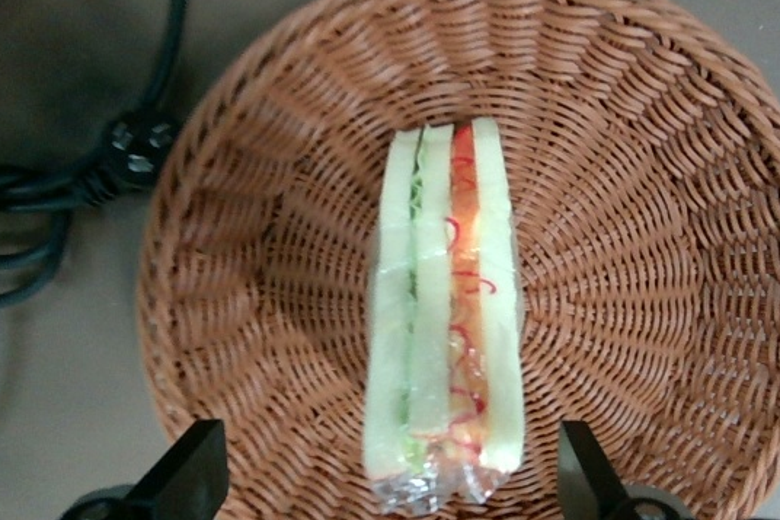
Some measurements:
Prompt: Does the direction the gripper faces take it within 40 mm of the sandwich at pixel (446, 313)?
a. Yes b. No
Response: a

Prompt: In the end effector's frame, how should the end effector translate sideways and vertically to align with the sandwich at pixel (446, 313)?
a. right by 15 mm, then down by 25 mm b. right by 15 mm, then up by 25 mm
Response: b

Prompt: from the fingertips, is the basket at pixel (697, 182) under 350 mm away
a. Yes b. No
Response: a

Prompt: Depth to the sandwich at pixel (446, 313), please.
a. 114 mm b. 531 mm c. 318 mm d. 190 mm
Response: d

